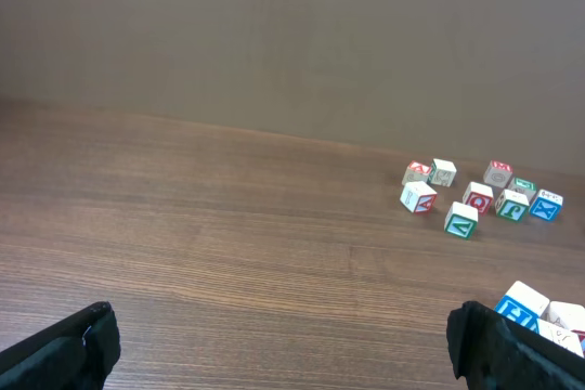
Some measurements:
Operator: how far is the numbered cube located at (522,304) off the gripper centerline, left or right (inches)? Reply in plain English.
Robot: For the fingers to line up with the numbered cube located at (522,304), the hand should shift 8in to the right.
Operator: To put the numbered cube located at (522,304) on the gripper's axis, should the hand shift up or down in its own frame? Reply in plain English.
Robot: To aim directly at the numbered cube located at (522,304), the end effector must shift, in its own frame, down.
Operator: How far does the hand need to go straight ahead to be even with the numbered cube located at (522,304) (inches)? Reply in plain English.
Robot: Depth-wise, along the approach, the numbered cube located at (522,304) lies in front of the fingers by 6in.
